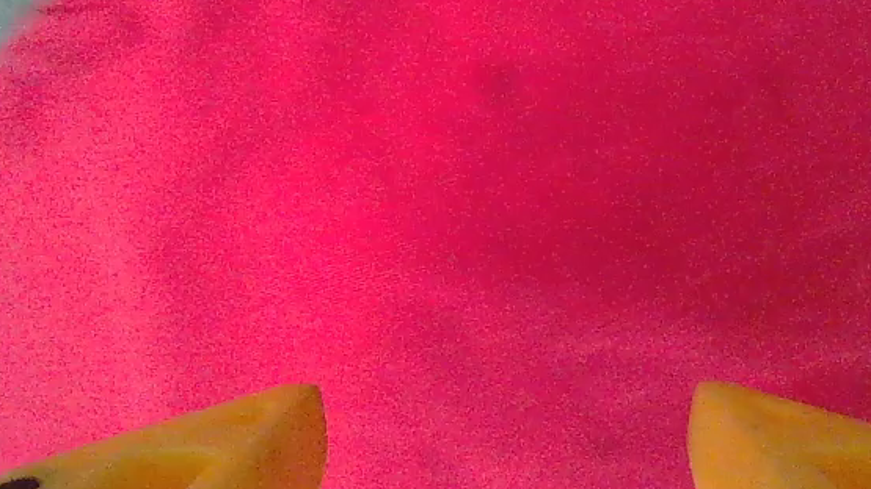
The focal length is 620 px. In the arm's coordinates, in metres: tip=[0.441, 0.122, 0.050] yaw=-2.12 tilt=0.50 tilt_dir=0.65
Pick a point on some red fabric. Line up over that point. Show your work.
Red fabric: pixel (513, 126)
Spot straight below the gripper: (569, 332)
Error right in the image ≈ -0.011 m
Error up in the image ≈ 0.039 m
Image right, in the arm's axes = (cos(yaw), sin(yaw)) = (cos(-2.12), sin(-2.12)) = (-0.522, -0.853)
Image up, in the arm's axes = (-sin(yaw), cos(yaw)) = (0.853, -0.522)
Move = error right * image right + error up * image up = -0.011 * (-0.522, -0.853) + 0.039 * (0.853, -0.522) = (0.039, -0.011) m
New position = tip + move = (0.441, 0.122) + (0.039, -0.011) = (0.480, 0.111) m
Distance to move = sqrt(0.039^2 + (-0.011)^2) = 0.041 m
Lined up before the move (within 0.02 m)? 0.041 >= 0.02, so no
